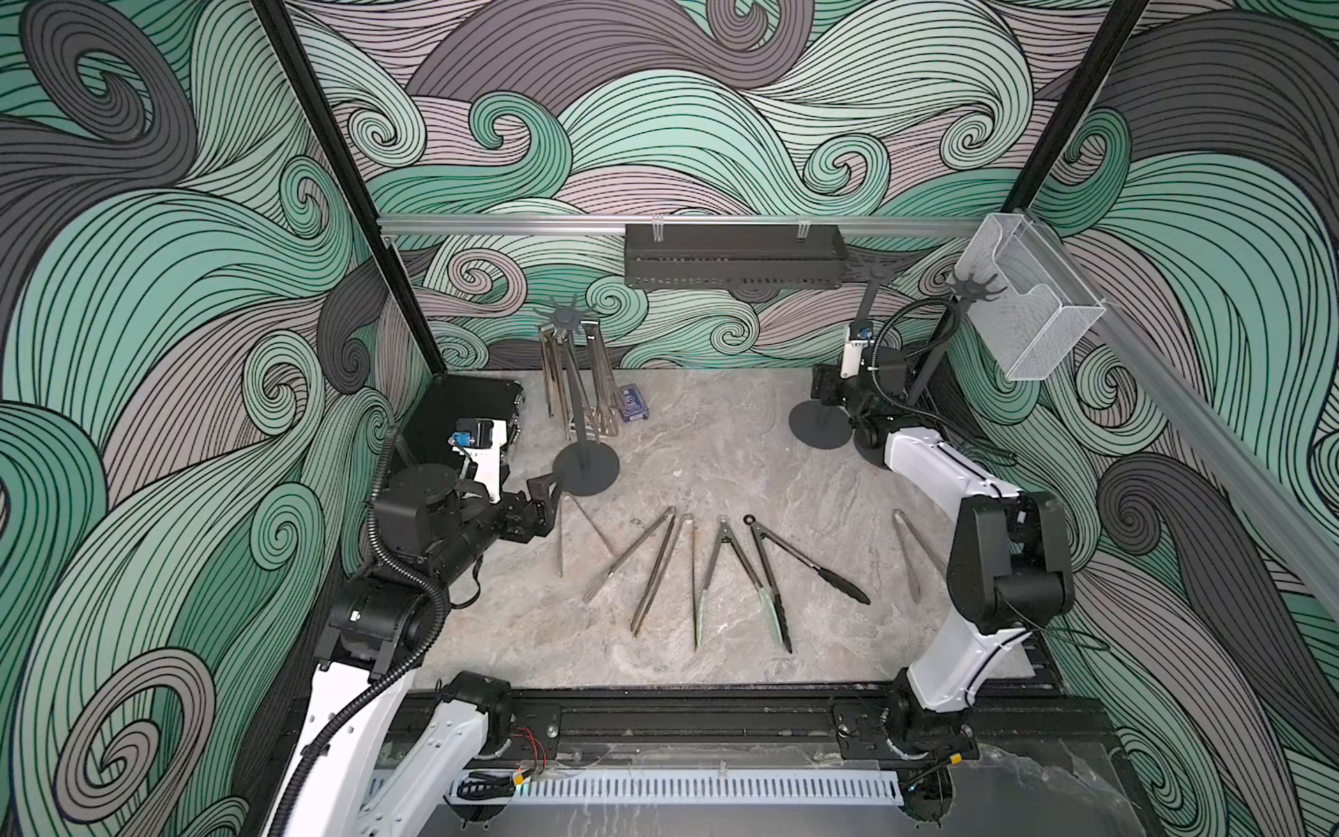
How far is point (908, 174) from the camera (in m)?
0.920
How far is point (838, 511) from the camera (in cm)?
99.4
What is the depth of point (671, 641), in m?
0.841
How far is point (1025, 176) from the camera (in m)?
0.895
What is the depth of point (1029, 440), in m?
0.930
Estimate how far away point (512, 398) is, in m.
1.118
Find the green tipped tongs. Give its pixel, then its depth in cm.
(724, 537), 94.9 cm
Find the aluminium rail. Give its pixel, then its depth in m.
(855, 223), 0.965 m
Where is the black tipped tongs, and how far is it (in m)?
(763, 536), 0.952 m
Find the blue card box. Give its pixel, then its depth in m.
(633, 407), 1.144 m
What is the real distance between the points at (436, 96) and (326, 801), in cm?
92.1
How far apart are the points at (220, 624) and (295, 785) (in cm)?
40.6
